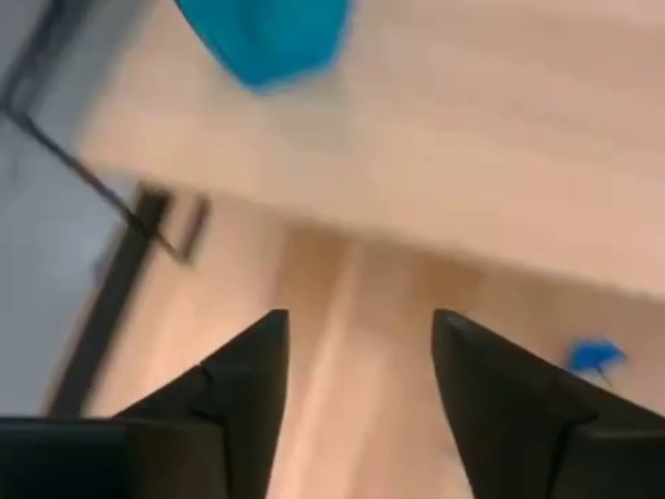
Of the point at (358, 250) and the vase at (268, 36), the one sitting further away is the point at (358, 250).
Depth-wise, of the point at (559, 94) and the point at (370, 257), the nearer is the point at (559, 94).
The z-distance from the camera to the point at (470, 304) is 0.310 m.
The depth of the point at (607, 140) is 0.182 m.
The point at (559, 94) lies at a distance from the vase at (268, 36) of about 0.121 m.
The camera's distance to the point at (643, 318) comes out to 0.299 m.
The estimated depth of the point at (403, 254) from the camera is 0.326 m.
